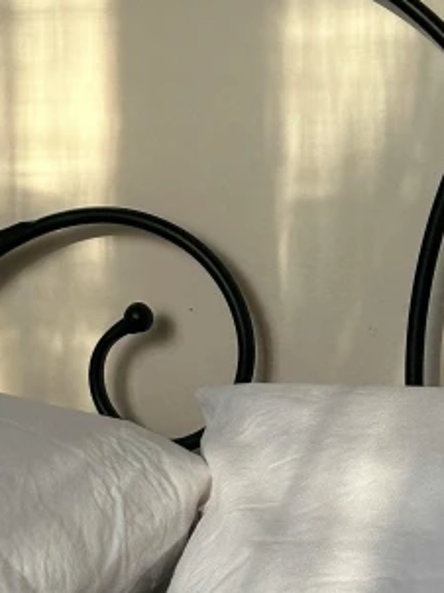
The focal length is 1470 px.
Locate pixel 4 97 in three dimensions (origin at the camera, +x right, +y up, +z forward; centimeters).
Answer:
(-21, 19, 142)

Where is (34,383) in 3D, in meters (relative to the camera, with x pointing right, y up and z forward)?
(-0.18, -0.08, 1.41)

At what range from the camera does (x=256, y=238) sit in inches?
52.4

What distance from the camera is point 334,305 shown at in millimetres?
1306

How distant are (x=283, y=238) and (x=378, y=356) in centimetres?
14

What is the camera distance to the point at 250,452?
39.3 inches

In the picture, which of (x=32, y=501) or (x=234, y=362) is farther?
(x=234, y=362)

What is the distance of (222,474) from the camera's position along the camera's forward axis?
1.00 m

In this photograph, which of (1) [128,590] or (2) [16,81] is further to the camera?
(2) [16,81]

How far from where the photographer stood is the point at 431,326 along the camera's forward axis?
50.0 inches

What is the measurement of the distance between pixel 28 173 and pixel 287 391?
1.56 feet

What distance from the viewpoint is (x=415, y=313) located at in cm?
123

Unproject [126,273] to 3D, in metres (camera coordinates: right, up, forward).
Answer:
(-0.09, 0.02, 1.38)

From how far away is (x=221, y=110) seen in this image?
4.40ft

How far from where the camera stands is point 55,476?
976mm

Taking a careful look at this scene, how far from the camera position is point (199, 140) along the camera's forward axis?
135cm

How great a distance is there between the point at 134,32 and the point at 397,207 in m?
0.30

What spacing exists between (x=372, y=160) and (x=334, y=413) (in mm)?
368

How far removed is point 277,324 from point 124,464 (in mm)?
342

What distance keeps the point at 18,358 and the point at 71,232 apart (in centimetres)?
13

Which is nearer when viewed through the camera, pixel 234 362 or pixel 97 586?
pixel 97 586
